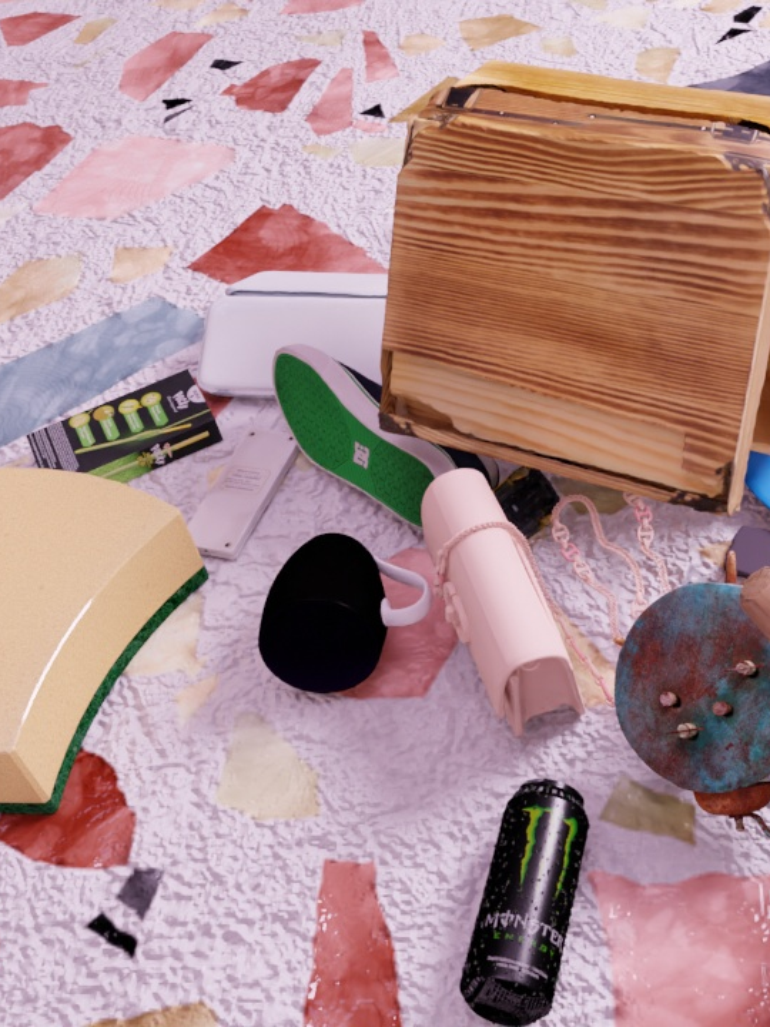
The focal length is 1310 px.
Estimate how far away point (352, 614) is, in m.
0.874
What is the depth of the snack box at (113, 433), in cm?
111.6
